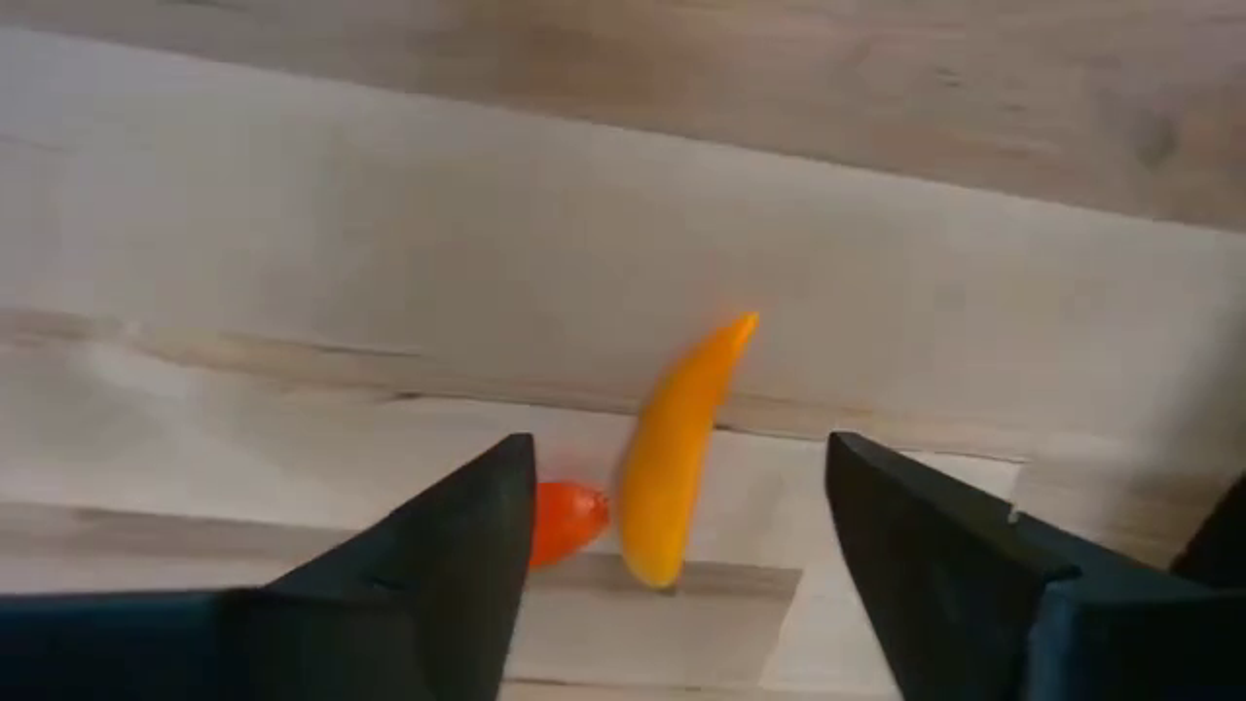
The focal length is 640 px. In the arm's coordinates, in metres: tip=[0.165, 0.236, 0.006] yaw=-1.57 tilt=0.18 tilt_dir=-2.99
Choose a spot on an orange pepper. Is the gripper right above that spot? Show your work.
Orange pepper: at (573, 507)
Going straight down, the gripper lands at: (692, 435)
Error right in the image ≈ -0.022 m
Error up in the image ≈ -0.018 m
Image right, in the arm's axes = (cos(yaw), sin(yaw)) = (cos(-1.57), sin(-1.57)) = (0.001, -1.000)
Image up, in the arm's axes = (-sin(yaw), cos(yaw)) = (1.000, 0.001)
Move = error right × image right + error up × image up = -0.022 × (0.001, -1.000) + (-0.018) × (1.000, 0.001) = (-0.018, 0.022) m
Goal = tip + move = (0.165, 0.236) + (-0.018, 0.022) = (0.147, 0.258) m
Length of the move = √((-0.018)² + 0.022²) = 0.028 m
Lined up (within 0.02 m)? 0.028 ≥ 0.02, so no
